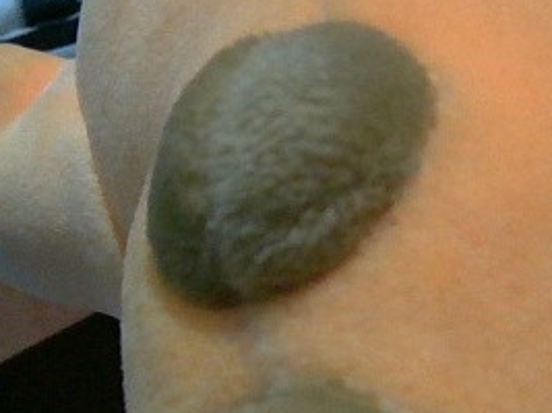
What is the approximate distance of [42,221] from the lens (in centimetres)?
12.8

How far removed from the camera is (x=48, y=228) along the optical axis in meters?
0.128

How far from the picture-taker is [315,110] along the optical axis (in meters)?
0.068

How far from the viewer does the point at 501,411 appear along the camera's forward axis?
68mm

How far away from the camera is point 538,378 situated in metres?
0.068
